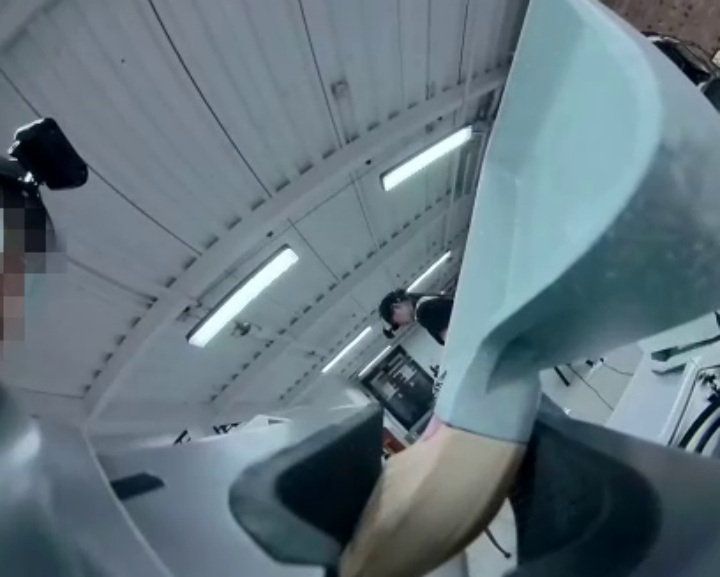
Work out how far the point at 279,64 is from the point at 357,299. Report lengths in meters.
Roughly 3.479 m.
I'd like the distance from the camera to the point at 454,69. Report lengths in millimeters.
Roughly 2173 mm.
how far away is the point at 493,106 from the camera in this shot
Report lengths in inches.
Roughly 105.0 in.
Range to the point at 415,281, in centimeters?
Roughly 477.3 cm.
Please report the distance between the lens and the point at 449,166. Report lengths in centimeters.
Roughly 350.9 cm.
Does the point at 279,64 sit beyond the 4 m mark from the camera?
No.
